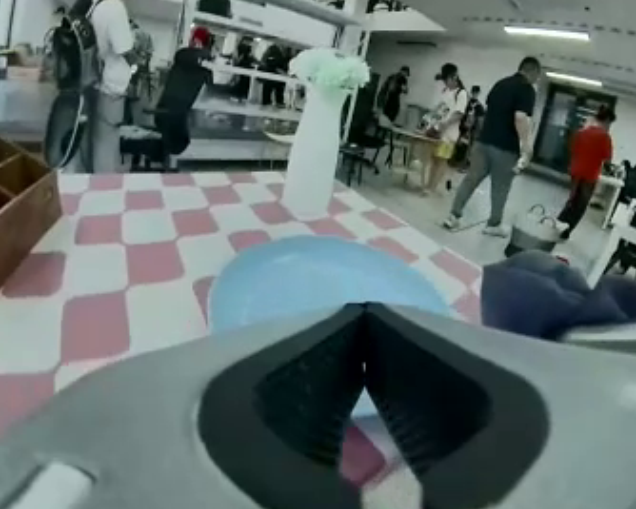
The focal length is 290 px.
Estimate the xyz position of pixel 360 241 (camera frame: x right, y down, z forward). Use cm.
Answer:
(7.0, -2.1, 48.0)

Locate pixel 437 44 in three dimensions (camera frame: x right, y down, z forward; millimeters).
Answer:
(2110, -3711, 3945)

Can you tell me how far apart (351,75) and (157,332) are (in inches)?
16.70

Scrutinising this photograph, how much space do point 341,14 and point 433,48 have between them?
104.72 inches

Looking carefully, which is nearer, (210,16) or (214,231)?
(214,231)

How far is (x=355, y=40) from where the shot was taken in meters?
2.830

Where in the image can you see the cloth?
(564, 292)

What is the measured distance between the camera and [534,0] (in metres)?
1.900

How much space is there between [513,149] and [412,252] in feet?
6.978

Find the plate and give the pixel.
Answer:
(307, 277)

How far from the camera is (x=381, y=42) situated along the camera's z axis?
436.3 cm

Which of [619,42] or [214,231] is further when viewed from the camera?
[619,42]

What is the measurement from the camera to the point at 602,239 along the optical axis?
9.099 ft

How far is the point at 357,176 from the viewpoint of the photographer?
3.303 m

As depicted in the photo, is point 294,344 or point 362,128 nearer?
point 294,344

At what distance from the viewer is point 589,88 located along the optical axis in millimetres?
3103

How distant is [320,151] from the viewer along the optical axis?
48.3 centimetres

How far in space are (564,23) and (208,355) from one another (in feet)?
15.955

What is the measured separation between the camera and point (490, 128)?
1.915m
